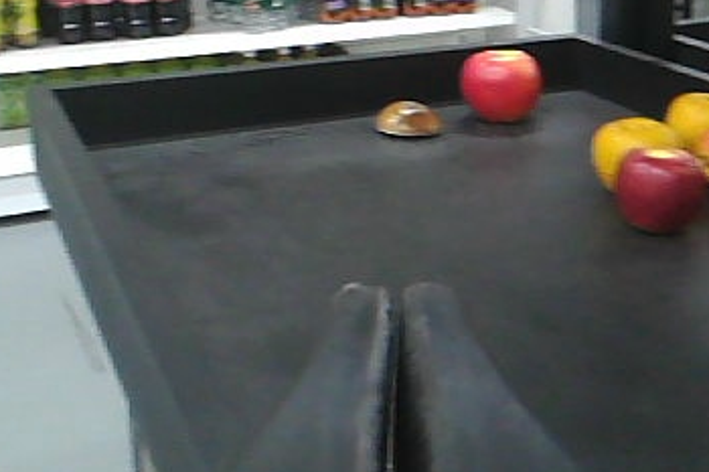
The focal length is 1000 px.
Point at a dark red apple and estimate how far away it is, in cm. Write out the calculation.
Pixel: (663, 187)
Edges: (616, 191), (705, 191)
Size in pixels = 705 − 616 = 89 px
Real size ≈ 7.7 cm
Distance = focal length × real size ÷ size in pixels = 1000 × 7.7 ÷ 89 = 86.5 cm
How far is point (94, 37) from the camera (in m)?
2.78
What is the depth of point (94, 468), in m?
1.66
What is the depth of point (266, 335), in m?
0.73
